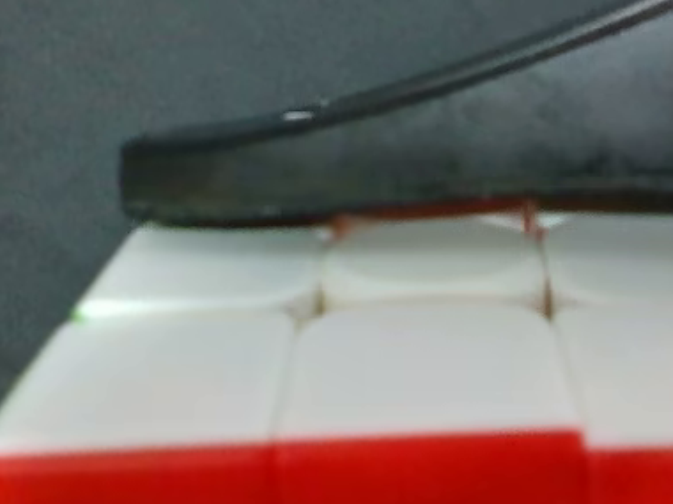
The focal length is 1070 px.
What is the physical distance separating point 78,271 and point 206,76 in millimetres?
87

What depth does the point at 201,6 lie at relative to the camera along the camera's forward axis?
0.386 m

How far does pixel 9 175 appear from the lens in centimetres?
33.4

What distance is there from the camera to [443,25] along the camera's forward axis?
45.2 cm

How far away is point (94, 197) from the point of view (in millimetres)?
347

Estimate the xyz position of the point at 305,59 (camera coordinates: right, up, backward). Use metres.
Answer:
(-0.012, 0.073, -0.407)

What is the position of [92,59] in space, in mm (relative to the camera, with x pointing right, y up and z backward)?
(-80, 64, -358)

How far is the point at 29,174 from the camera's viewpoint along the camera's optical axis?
0.337 metres

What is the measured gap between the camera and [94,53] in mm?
359

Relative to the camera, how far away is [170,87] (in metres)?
0.372

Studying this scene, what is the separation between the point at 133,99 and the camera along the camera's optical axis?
36.3cm

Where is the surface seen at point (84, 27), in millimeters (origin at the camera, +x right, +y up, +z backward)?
(-84, 75, -359)

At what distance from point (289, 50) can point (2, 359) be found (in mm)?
157

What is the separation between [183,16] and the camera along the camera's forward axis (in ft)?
1.251
